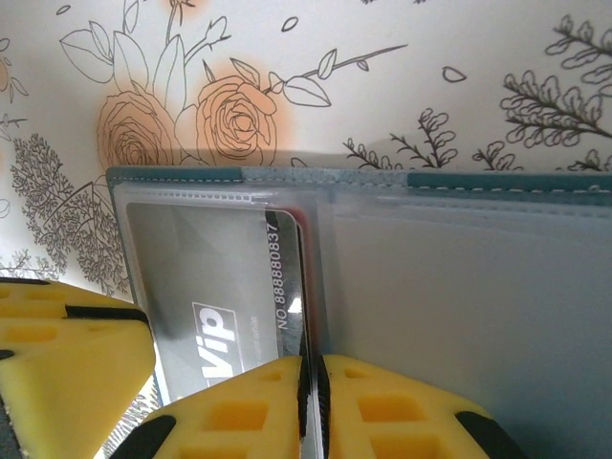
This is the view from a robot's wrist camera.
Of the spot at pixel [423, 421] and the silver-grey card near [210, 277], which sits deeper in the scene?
silver-grey card near [210, 277]
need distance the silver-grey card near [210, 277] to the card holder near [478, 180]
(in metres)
0.067
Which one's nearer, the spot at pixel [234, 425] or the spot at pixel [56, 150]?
spot at pixel [234, 425]
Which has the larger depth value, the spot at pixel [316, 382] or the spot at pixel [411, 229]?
spot at pixel [316, 382]
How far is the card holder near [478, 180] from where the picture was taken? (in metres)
0.068
